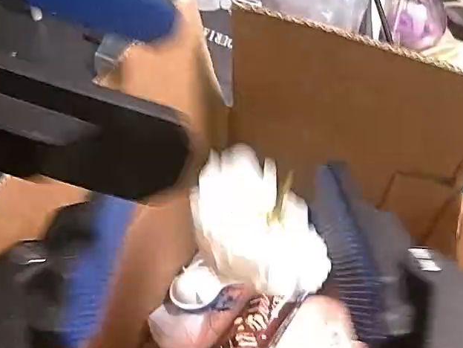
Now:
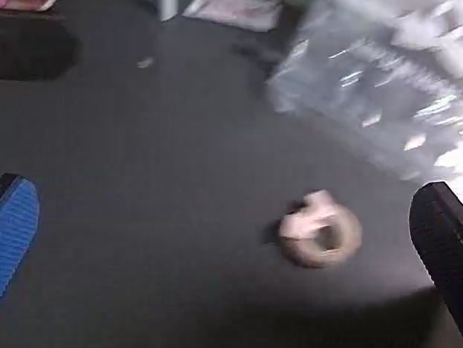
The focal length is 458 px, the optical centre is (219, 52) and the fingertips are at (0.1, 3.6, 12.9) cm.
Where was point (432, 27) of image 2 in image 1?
out of view
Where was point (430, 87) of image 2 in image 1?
[226, 43]
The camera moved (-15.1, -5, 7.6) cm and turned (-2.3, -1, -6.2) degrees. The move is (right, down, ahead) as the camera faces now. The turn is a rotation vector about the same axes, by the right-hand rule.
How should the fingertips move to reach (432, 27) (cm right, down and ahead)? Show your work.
In image 1: out of view, so can't triangulate
Depth ≈ 32.9 cm
Right of the camera ≈ 16.6 cm
Down from the camera ≈ -2.0 cm
From the fingertips = (right, down, depth) − fingertips = (16.6, -2.0, 32.9) − (0.1, 3.6, 12.9) = (16.5, -5.6, 20.0) cm
Would closing now pinch that exact spot? no
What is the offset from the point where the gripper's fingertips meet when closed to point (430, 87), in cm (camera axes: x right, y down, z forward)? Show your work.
In image 1: (226, 43)
Lens distortion: too large to triangulate
Depth ≈ 33.0 cm
Right of the camera ≈ 16.5 cm
Down from the camera ≈ 2.7 cm
From the fingertips = (right, down, depth) − fingertips = (16.5, 2.7, 33.0) − (0.1, 3.6, 12.9) = (16.4, -0.9, 20.1) cm
Would closing now pinch that exact spot? no
